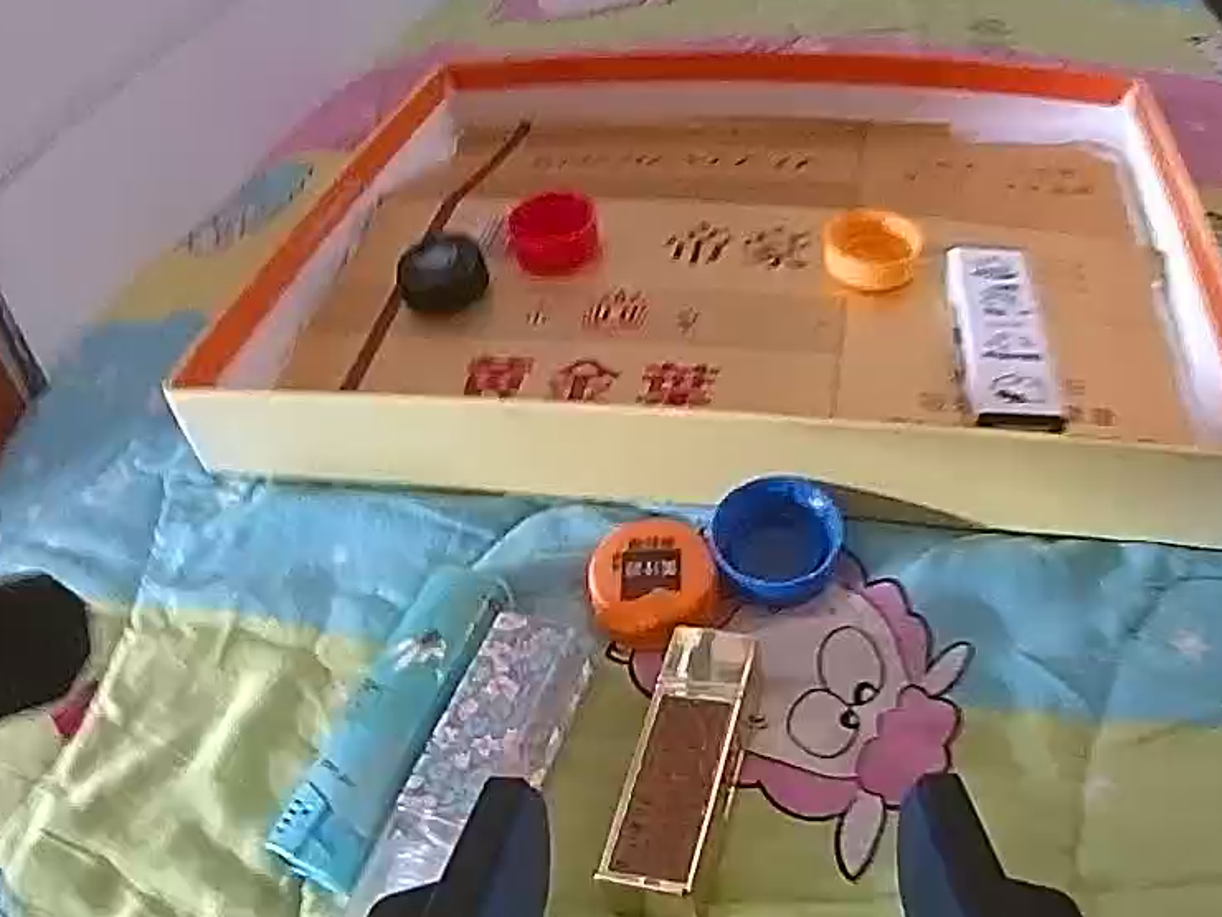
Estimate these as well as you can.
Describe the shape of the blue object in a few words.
Round, shallow and open-topped
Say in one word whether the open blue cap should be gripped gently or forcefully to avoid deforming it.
Gently
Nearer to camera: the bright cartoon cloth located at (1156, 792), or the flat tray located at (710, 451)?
The bright cartoon cloth
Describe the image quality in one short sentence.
The picture is somewhat soft and smeared, so small printed text is hard to read.
